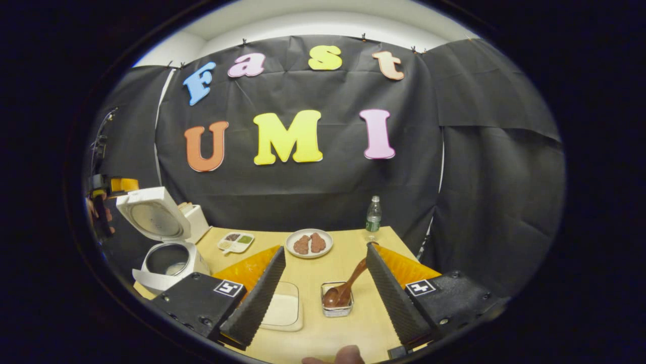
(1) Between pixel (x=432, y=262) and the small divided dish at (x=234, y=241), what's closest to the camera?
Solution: the small divided dish at (x=234, y=241)
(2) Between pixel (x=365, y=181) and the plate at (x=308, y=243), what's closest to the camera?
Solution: the plate at (x=308, y=243)
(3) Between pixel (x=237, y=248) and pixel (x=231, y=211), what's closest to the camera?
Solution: pixel (x=237, y=248)
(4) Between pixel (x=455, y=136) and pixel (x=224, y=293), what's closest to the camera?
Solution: pixel (x=224, y=293)
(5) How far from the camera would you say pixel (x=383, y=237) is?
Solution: 64 cm
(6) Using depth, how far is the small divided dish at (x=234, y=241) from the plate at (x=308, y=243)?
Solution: 33 cm
